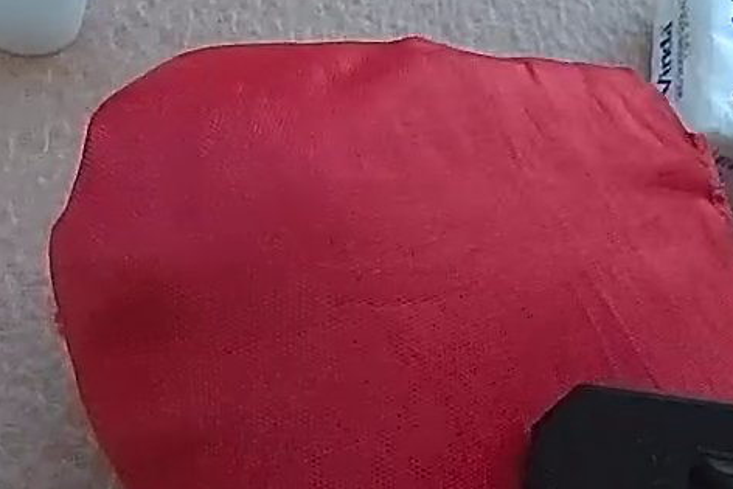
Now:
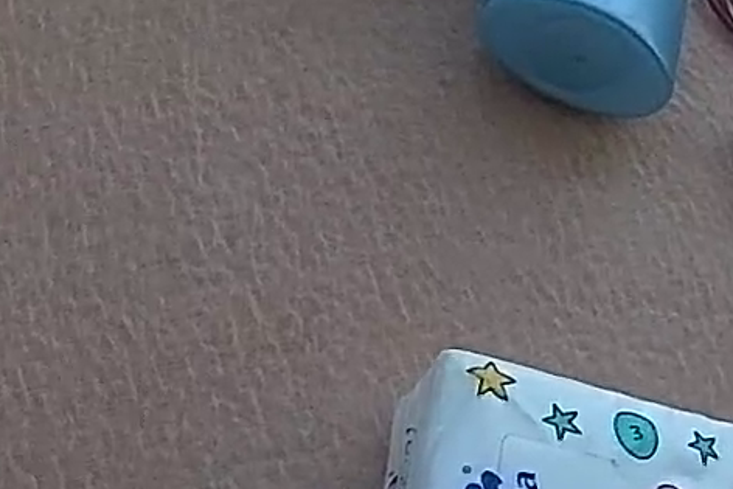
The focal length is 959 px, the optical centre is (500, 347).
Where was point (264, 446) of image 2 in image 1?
hidden
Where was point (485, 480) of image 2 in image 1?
moved
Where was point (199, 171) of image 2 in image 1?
[562, 25]
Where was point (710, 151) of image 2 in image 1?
out of view
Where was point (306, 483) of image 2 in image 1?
hidden
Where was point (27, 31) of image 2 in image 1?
out of view
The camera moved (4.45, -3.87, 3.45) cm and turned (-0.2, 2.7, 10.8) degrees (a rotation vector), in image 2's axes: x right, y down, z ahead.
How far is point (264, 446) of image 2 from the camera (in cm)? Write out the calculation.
In image 1: hidden, so can't triangulate
Depth by eye ≈ 14.7 cm
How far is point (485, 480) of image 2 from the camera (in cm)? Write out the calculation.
In image 1: it moved, so can't triangulate
Depth by eye ≈ 12.8 cm
